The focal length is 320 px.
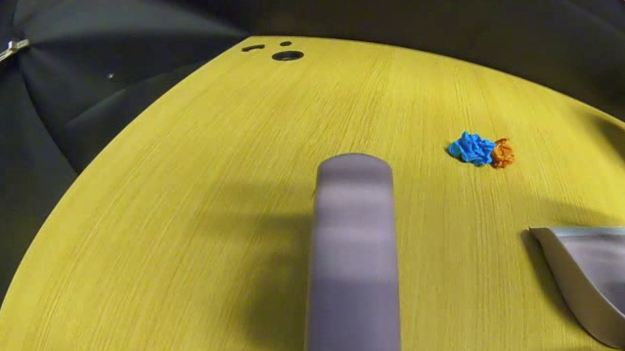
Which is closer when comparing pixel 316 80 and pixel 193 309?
pixel 193 309

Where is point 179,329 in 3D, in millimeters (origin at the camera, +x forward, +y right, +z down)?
(179, -97, 114)

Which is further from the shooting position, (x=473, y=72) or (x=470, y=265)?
(x=473, y=72)

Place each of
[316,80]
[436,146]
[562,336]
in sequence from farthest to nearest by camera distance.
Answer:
[316,80]
[436,146]
[562,336]

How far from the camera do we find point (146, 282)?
8.18 inches

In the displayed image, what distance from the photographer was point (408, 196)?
26.7 cm

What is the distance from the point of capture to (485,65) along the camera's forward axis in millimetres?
518

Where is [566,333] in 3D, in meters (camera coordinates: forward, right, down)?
(0.153, 0.200, 0.128)

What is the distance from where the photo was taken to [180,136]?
34.7 cm

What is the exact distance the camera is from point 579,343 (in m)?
0.144

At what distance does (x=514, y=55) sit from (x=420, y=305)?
55.1 cm

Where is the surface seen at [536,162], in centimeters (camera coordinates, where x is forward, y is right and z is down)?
(30.8, 26.3, -3.4)

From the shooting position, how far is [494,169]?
296 mm

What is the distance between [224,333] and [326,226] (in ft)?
0.422

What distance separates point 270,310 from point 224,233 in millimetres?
83

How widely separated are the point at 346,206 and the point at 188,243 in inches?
6.57

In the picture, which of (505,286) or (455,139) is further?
(455,139)

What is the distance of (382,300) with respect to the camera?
3.88 inches

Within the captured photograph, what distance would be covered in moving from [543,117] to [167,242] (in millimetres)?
531

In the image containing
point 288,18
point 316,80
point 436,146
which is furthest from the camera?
point 288,18

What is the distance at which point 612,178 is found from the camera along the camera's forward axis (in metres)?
0.296

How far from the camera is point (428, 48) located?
0.532m

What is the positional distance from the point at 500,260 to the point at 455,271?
0.149ft
